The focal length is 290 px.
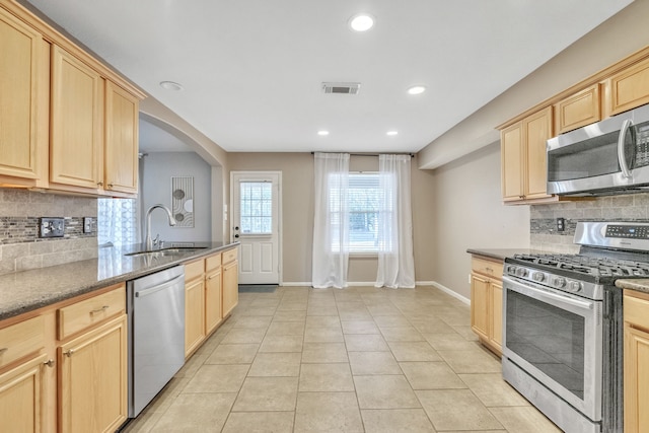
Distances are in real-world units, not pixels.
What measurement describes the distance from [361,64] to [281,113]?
1.32 meters

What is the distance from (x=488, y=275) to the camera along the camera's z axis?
2.62 metres

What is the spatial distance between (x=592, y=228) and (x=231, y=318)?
3.69m

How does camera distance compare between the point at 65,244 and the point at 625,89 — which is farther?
the point at 65,244

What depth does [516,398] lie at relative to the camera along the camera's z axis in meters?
2.04

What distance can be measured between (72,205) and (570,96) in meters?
3.66

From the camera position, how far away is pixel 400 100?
3.06 m

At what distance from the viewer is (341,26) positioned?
1895 mm

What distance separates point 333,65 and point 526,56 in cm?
147

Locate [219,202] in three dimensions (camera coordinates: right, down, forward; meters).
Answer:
(-1.81, -0.24, 5.05)

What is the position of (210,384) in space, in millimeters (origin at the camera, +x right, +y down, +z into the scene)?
(-865, 1276, 2227)

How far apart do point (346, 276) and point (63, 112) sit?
4.47m

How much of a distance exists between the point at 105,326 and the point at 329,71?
7.65 feet

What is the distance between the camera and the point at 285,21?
185 cm

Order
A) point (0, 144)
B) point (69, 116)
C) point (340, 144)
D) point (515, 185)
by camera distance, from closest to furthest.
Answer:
1. point (0, 144)
2. point (69, 116)
3. point (515, 185)
4. point (340, 144)

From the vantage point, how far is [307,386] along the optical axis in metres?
2.19

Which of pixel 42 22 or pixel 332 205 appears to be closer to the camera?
pixel 42 22

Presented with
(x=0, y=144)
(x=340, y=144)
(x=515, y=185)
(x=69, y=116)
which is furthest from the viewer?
(x=340, y=144)

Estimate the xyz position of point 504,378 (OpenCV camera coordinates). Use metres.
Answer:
(1.38, 1.24, 2.24)

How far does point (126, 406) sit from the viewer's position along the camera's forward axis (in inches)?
66.9

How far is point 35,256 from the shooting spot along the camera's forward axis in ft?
6.01

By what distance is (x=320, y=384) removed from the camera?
2219mm

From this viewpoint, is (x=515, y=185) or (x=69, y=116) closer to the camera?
(x=69, y=116)
